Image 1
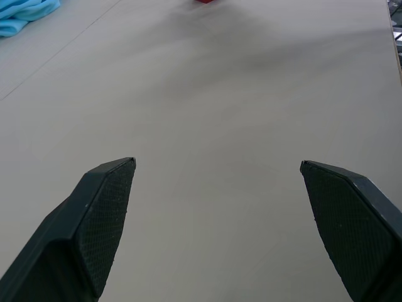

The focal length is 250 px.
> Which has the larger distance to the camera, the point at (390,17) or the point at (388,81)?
point at (390,17)
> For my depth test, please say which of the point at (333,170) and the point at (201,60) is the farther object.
point at (201,60)
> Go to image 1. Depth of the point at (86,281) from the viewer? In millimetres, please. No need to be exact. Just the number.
62
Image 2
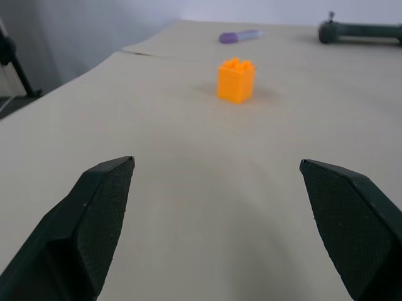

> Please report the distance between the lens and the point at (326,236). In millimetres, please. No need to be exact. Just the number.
81
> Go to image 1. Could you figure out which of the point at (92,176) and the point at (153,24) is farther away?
point at (153,24)
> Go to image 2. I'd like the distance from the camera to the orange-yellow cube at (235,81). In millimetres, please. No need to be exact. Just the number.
279
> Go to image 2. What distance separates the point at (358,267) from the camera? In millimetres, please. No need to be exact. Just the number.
66
